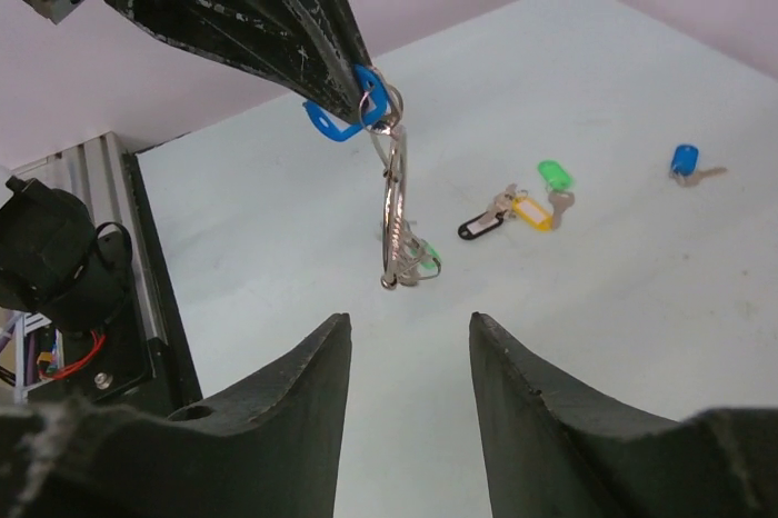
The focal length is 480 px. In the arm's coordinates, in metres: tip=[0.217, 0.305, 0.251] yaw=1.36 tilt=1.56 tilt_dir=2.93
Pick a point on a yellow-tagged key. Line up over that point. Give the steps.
Yellow-tagged key: pixel (530, 211)
Going straight down, the gripper lands at: (455, 504)
Offset right in the picture ~ 0.091 m
Offset up in the picture ~ 0.260 m
Picture right, in the arm's axes = (cos(yaw), sin(yaw)) = (cos(1.36), sin(1.36)) = (0.209, 0.978)
Picture up, in the arm's axes = (-sin(yaw), cos(yaw)) = (-0.978, 0.209)
Move = offset right * picture right + offset up * picture up = 0.091 * (0.209, 0.978) + 0.260 * (-0.978, 0.209) = (-0.235, 0.143) m
New position = tip + move = (0.217, 0.305) + (-0.235, 0.143) = (-0.018, 0.448) m
Length of the move = sqrt((-0.235)**2 + 0.143**2) = 0.275 m
Lined up to begin with (within 0.02 m)? 0.275 >= 0.02, so no
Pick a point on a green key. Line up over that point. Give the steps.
Green key: pixel (559, 180)
Going straight down, the gripper lands at: (455, 504)
Offset right in the picture ~ 0.126 m
Offset up in the picture ~ 0.299 m
Picture right, in the arm's axes = (cos(yaw), sin(yaw)) = (cos(1.36), sin(1.36)) = (0.209, 0.978)
Picture up, in the arm's axes = (-sin(yaw), cos(yaw)) = (-0.978, 0.209)
Move = offset right * picture right + offset up * picture up = 0.126 * (0.209, 0.978) + 0.299 * (-0.978, 0.209) = (-0.266, 0.186) m
New position = tip + move = (0.217, 0.305) + (-0.266, 0.186) = (-0.049, 0.491) m
Length of the move = sqrt((-0.266)**2 + 0.186**2) = 0.325 m
Lined up to begin with (within 0.02 m)? 0.325 >= 0.02, so no
